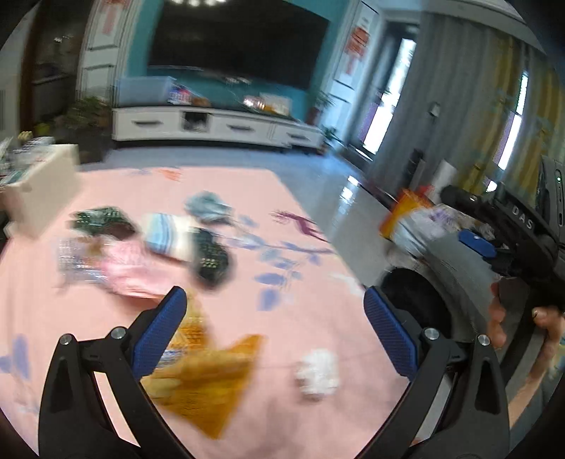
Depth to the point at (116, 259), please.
210 mm
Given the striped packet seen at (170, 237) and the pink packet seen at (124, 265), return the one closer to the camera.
the pink packet
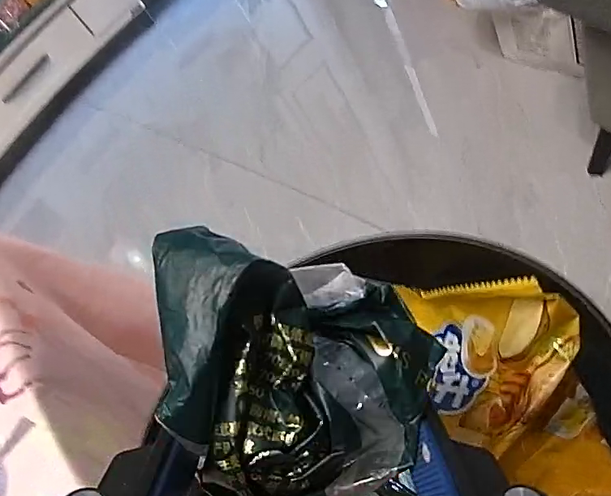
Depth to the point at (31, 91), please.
1626 mm
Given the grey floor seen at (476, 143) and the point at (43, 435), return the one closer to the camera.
the point at (43, 435)
